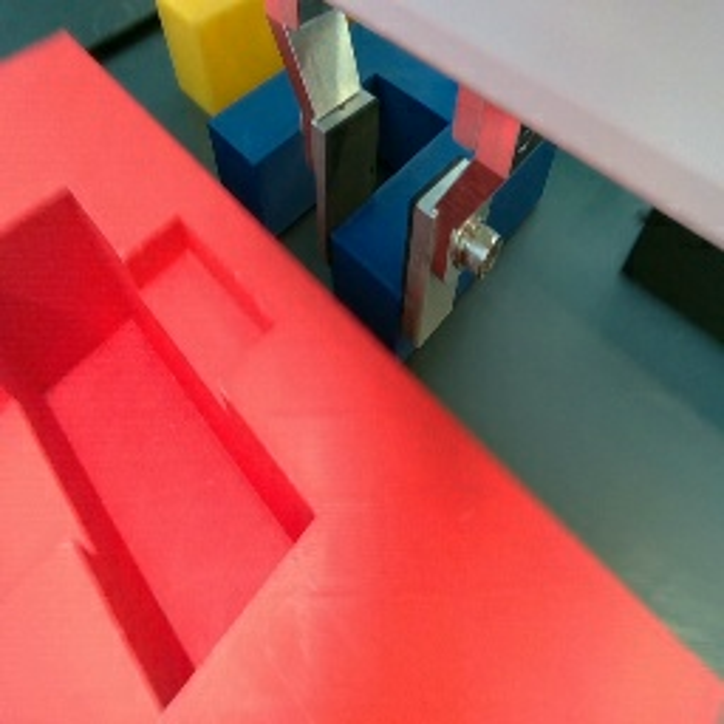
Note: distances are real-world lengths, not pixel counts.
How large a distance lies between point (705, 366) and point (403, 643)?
0.152m

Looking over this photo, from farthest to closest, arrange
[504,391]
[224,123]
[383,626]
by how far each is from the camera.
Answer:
[224,123]
[504,391]
[383,626]

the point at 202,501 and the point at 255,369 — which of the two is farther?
the point at 202,501

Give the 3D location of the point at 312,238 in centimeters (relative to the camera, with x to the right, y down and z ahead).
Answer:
(-1.8, -4.2, 19.7)

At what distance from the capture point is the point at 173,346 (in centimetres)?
11.8

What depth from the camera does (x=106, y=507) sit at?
13.3cm

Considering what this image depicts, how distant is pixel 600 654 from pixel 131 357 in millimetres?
151

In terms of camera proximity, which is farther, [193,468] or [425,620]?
[193,468]

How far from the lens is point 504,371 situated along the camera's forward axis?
15.9cm

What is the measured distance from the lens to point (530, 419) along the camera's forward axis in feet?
0.495

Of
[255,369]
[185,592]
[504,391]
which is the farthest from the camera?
[504,391]

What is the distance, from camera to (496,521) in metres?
0.081

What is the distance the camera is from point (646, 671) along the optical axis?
7.0 cm

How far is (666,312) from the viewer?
0.559ft

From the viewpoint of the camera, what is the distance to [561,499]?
0.455ft

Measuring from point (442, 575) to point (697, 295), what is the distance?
14.6cm

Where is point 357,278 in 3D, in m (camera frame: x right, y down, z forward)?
(0.002, -0.023, 0.157)

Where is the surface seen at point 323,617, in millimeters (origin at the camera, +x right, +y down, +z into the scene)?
(-5, 32, 75)

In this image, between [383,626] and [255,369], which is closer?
[383,626]

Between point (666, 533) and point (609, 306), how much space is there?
0.222 feet

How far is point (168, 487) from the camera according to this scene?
0.444 ft

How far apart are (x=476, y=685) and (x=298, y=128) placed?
16.7 centimetres

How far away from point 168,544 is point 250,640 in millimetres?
66
